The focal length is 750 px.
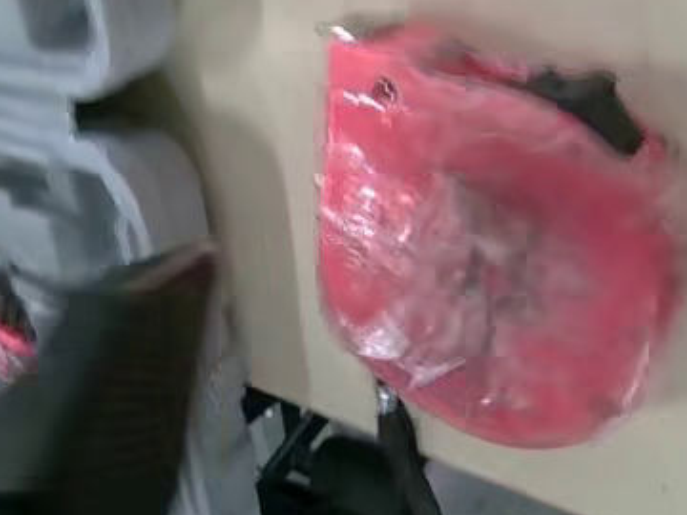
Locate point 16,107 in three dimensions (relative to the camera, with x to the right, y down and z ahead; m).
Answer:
(-0.071, -0.033, 0.166)

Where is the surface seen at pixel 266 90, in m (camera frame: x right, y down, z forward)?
(-0.014, -0.031, 0.138)

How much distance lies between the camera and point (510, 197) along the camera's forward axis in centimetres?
9.7

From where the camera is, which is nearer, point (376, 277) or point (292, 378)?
point (376, 277)

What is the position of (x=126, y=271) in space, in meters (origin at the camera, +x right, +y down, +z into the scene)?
(-0.025, 0.001, 0.089)

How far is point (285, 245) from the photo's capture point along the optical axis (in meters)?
0.15

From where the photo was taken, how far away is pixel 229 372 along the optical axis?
0.17 m

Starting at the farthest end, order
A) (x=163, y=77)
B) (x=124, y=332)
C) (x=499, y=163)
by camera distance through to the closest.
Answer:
(x=163, y=77) > (x=499, y=163) > (x=124, y=332)

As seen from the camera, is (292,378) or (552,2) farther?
(292,378)

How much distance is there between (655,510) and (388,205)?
69 millimetres

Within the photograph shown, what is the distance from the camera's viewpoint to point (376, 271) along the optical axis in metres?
0.12

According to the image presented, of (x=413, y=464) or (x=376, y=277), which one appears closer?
(x=376, y=277)

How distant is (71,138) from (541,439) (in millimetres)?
106

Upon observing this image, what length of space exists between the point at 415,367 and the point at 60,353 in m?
0.06

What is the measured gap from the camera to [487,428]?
11.3cm

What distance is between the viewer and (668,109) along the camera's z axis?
0.10m

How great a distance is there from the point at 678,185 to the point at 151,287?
68mm

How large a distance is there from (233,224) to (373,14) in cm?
5.8

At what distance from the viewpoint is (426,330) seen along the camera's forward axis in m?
0.11

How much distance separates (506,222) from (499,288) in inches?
0.43

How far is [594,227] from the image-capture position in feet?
0.31

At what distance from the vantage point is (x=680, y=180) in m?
0.10

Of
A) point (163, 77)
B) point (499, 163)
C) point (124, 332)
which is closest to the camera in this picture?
point (124, 332)
